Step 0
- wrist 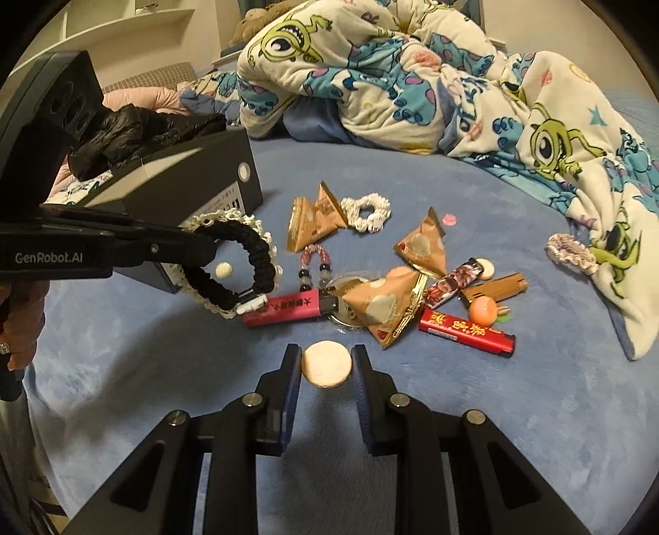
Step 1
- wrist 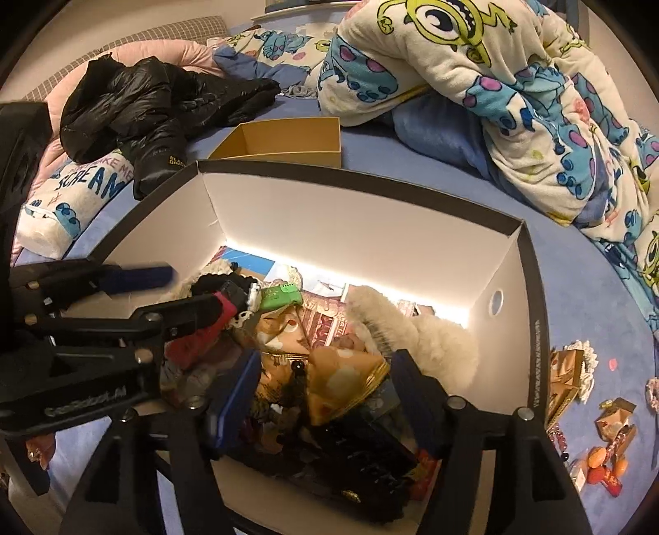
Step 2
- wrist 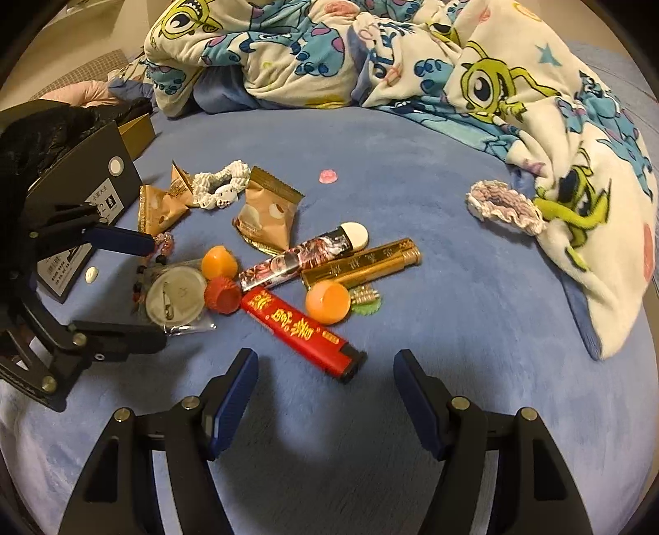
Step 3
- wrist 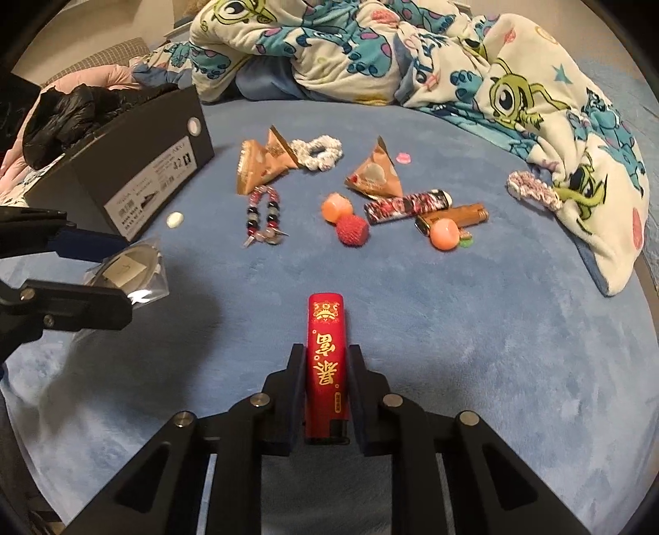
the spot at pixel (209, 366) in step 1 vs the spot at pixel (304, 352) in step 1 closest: spot at pixel (209, 366) in step 1
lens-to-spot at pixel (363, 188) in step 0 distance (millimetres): 356
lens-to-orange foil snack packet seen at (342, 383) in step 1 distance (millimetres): 136
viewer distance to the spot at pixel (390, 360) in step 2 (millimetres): 124
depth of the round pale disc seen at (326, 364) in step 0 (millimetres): 112
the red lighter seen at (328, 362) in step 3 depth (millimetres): 110
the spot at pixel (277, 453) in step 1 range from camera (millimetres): 146
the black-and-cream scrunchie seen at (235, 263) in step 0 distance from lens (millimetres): 261
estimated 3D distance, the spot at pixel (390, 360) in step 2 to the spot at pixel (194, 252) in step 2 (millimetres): 166
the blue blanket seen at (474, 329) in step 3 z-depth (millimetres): 137
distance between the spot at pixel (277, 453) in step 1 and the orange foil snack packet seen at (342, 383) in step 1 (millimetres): 76
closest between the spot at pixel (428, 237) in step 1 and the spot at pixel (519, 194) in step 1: spot at pixel (428, 237) in step 1
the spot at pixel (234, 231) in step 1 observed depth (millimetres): 283
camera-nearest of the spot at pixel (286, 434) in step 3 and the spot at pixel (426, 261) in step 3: spot at pixel (286, 434) in step 3
